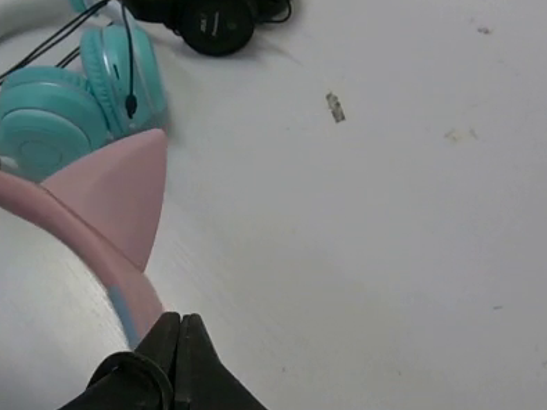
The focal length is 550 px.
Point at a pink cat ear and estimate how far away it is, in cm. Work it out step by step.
Position in the image: (114, 189)
Edge pixels: (91, 227), (165, 139)
Size in pixels = sqrt((165 - 91)**2 + (227 - 139)**2) = 115 px
Real size ~ 4.3 cm
Depth = focal length * real size / size in pixels = 550 * 4.3 / 115 = 20.6 cm
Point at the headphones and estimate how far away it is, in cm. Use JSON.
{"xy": [212, 9], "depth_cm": 44.9}
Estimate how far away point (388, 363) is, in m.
0.37
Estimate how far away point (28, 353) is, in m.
0.39
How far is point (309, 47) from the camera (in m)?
0.49
